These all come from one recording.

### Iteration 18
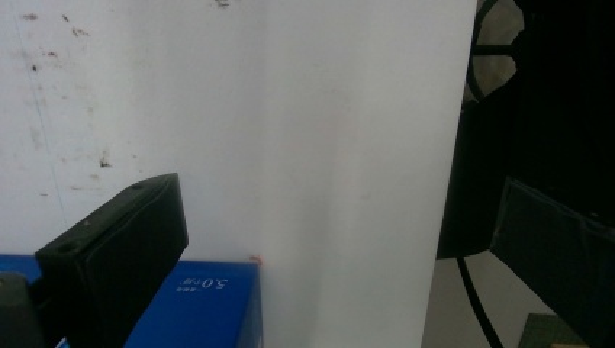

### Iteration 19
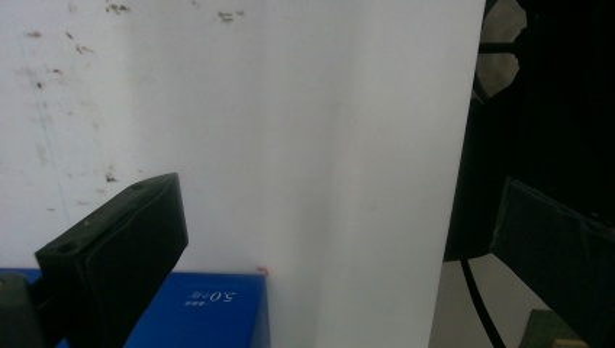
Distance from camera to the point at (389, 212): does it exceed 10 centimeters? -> yes
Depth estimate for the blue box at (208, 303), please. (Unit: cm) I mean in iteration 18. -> approximately 21.1 centimeters
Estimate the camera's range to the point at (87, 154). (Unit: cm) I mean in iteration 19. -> approximately 22.7 centimeters
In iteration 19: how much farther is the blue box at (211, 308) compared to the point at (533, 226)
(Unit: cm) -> approximately 14.3 centimeters
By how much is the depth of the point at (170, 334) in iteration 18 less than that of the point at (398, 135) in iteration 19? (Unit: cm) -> 3.5 centimeters
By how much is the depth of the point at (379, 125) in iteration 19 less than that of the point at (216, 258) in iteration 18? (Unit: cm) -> 3.7 centimeters
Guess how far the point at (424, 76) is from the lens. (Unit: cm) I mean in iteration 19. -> approximately 20.8 centimeters
